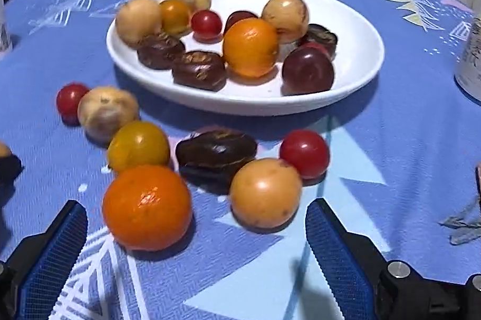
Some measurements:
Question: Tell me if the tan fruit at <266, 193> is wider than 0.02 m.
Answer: Yep.

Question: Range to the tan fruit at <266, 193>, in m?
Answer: Approximately 0.158 m.

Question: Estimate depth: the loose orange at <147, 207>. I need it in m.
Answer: Approximately 0.144 m.

